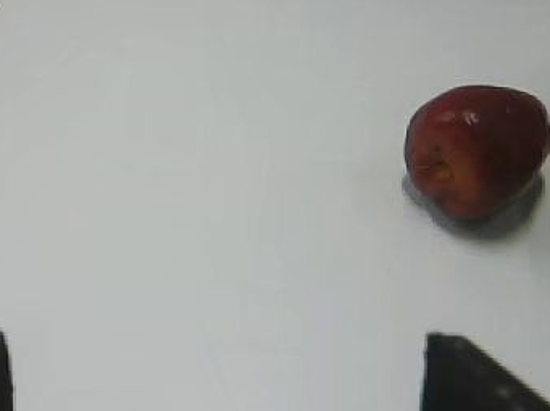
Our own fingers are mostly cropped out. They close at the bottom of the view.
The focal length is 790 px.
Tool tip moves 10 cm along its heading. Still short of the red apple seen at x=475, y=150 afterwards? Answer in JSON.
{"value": true}
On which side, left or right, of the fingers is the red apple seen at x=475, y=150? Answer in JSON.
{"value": "right"}
